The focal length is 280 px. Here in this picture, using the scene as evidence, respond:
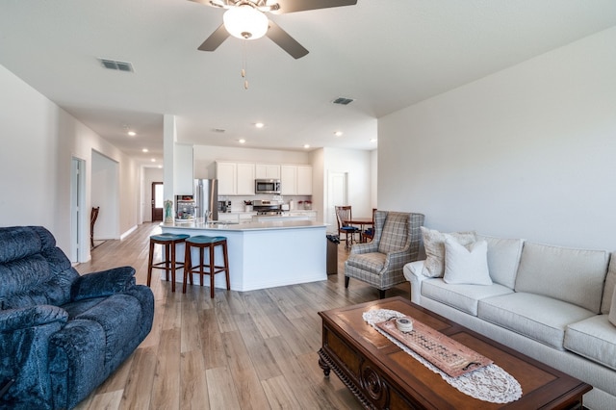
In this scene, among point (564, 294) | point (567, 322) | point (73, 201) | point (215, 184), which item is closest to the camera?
point (567, 322)

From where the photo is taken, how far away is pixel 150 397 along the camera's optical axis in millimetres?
1786

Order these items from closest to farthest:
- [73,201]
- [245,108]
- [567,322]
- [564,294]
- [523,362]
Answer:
[523,362], [567,322], [564,294], [245,108], [73,201]

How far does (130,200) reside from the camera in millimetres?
9641

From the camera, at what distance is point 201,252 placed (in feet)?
12.3

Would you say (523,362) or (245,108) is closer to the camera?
(523,362)

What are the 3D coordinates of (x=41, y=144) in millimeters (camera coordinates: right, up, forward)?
(-3628, 820, 3777)

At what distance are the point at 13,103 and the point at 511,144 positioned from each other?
18.2 feet

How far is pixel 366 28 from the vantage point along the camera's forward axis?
2262 mm

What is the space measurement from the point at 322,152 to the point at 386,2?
555 cm

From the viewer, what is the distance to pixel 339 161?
7645 millimetres

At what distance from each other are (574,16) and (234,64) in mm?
2913

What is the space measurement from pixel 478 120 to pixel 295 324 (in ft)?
10.2

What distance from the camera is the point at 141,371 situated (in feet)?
6.69

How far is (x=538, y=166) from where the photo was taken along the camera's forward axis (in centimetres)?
277

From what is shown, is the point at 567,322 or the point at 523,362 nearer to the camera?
the point at 523,362

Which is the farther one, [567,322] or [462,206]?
[462,206]

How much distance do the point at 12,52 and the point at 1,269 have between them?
2.20 metres

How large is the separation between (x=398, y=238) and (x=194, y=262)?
296 centimetres

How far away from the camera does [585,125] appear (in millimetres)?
2445

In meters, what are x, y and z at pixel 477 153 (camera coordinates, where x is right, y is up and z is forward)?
(2.02, 0.61, 3.30)

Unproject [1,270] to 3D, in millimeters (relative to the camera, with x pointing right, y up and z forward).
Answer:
(-2033, -437, 1838)

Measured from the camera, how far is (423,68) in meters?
2.98
